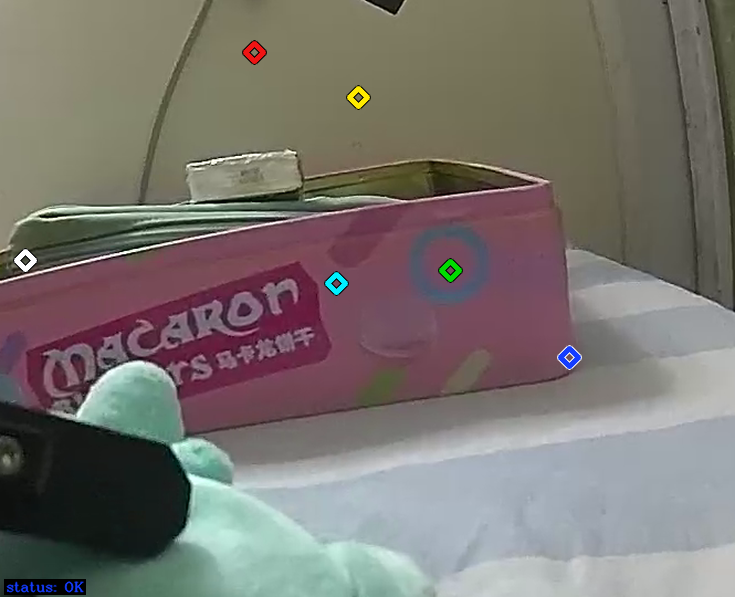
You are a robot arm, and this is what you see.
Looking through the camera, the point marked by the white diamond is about 37.5 centimeters away.
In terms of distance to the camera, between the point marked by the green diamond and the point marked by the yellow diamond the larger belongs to the point marked by the yellow diamond.
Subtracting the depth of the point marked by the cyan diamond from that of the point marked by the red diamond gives 27.9 centimeters.
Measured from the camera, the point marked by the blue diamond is 33.1 centimeters away.
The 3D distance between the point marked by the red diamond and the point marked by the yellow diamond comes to 8.2 centimeters.
